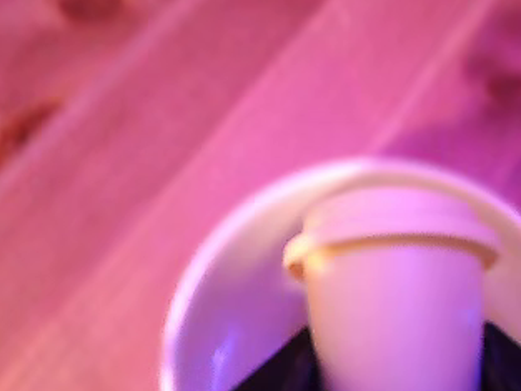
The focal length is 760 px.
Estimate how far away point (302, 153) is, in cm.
25.3
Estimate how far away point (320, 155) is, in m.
0.253
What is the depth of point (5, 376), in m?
0.213
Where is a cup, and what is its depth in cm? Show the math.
Position in the image: (388, 260)
Endpoints: (312, 336), (481, 336)
Span in the image = 481 - 312 = 169 px
Physical span ~ 2.7 cm
Distance = focal length * physical span / span in the image = 760 * 2.7 / 169 = 12.1 cm
